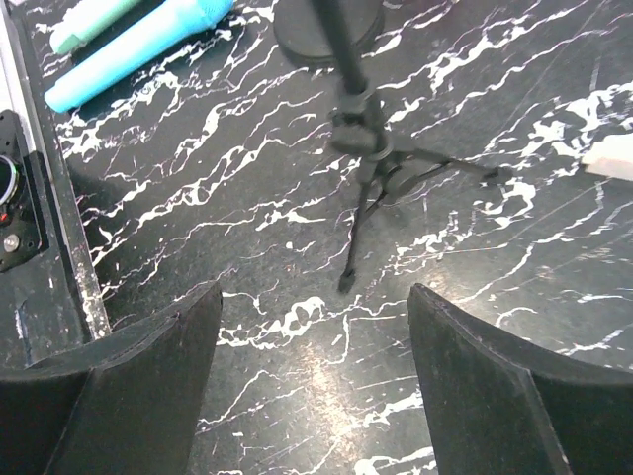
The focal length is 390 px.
Prompt: The microphone at (x=174, y=20) right of the gripper? Write 1 for yes and 0 for no.
Response: 0

Prompt: How far should the end effector advance along its axis to be level with the microphone at (x=174, y=20)?
Response: around 346 millimeters

